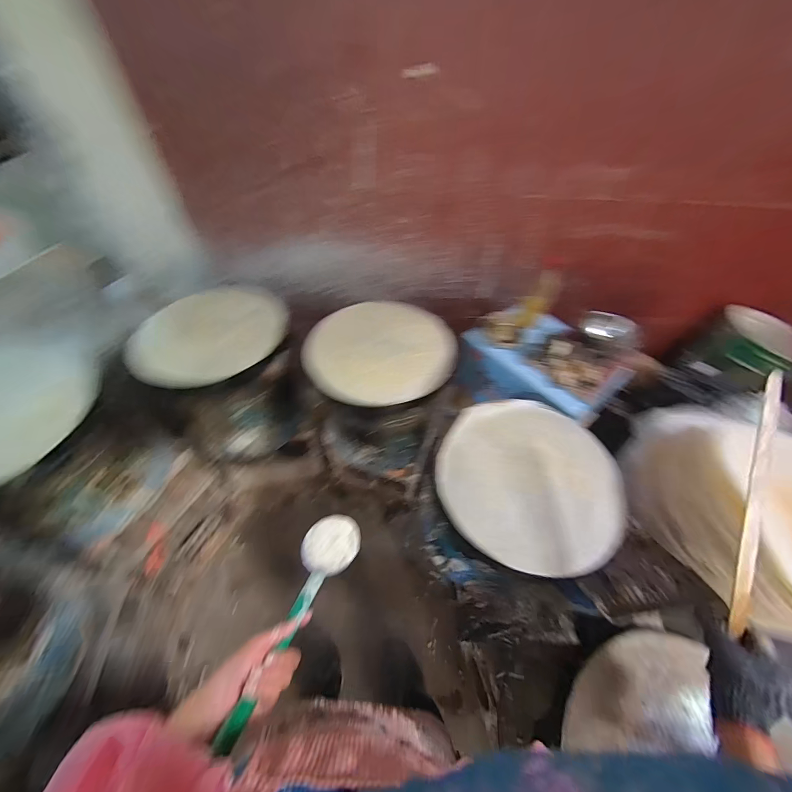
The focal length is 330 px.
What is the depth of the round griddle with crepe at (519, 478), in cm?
69.7
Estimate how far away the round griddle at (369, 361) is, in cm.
90.8
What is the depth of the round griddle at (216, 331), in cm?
91.6
